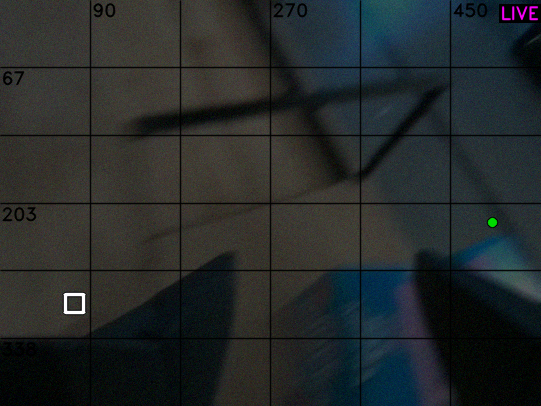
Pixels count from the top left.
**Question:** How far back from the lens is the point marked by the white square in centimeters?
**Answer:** 29.0 centimeters.

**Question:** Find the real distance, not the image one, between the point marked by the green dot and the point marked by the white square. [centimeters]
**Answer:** 174.8 centimeters.

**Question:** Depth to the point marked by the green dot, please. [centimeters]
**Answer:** 159.6 centimeters.

